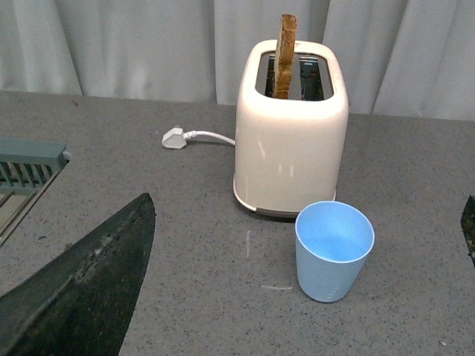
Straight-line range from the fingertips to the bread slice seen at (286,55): thirty-one centimetres.
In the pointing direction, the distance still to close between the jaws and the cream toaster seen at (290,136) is twenty-seven centimetres.
